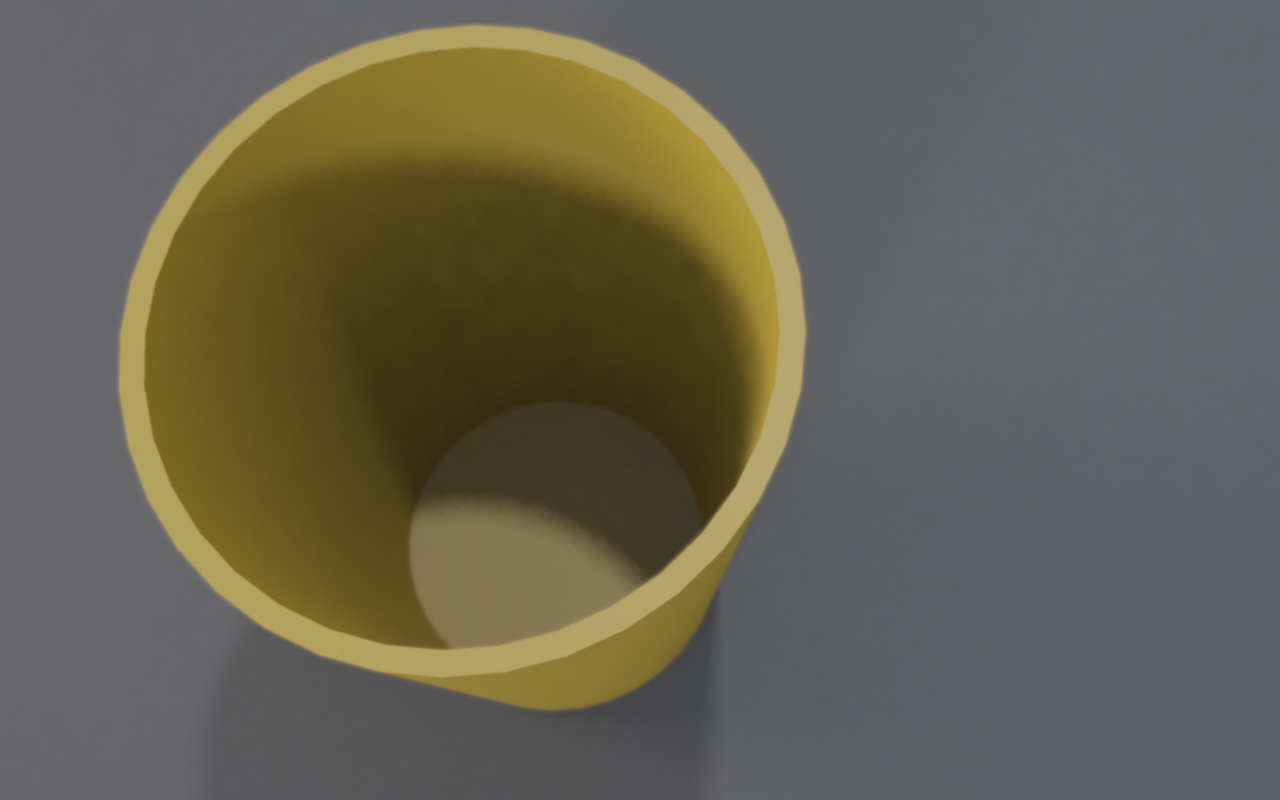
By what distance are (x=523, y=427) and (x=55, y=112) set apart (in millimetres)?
114

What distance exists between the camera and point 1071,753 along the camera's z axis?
0.30 metres

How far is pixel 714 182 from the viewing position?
0.22 metres

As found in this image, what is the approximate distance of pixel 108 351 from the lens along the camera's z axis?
33.1 centimetres

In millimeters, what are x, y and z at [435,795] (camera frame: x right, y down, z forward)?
(-34, 66, 303)

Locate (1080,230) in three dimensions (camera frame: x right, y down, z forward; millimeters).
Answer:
(80, -31, 326)

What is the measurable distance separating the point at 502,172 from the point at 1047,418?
11.7 centimetres

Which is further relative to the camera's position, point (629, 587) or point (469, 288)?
point (629, 587)

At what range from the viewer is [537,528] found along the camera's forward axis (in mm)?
311

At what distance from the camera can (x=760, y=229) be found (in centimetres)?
21.3

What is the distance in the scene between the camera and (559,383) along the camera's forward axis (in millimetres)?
311

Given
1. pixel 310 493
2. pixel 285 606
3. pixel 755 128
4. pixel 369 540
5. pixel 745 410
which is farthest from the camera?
pixel 755 128

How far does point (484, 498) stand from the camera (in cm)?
31.4

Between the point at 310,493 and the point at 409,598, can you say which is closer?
the point at 310,493

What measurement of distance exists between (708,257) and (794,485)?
85mm

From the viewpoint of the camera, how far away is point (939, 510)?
1.024 ft

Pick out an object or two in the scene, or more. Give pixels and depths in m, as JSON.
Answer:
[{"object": "cup", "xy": [467, 362], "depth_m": 0.297}]

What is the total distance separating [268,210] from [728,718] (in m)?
0.12
